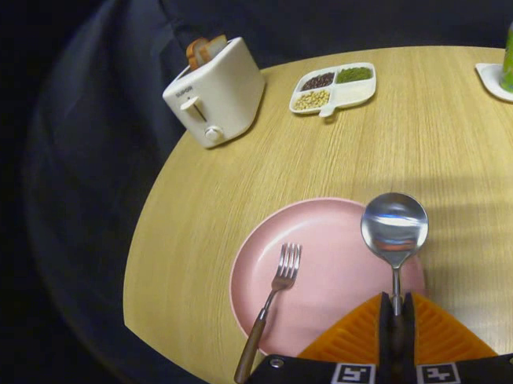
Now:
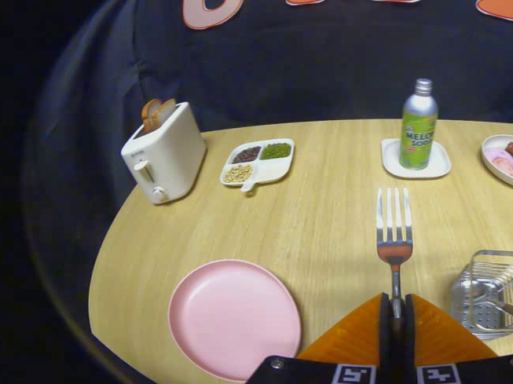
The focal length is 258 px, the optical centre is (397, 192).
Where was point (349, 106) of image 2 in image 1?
[427, 34]
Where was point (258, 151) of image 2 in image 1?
[331, 76]
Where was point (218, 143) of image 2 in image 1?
[279, 76]
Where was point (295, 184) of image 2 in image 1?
[385, 106]
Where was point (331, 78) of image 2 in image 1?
[405, 5]
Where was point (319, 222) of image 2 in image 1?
[425, 148]
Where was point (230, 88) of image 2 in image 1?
[285, 24]
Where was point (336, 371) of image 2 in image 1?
on the gripper
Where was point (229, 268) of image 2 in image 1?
[314, 209]
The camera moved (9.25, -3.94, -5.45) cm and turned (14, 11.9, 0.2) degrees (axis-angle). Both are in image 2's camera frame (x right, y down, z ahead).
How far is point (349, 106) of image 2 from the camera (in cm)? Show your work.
Same point in image 1: (427, 34)
Lens distortion: too large to triangulate
Estimated depth ≈ 73.2 cm
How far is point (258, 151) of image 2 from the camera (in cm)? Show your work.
Same point in image 1: (331, 76)
Lens distortion: too large to triangulate
Estimated depth ≈ 53.0 cm
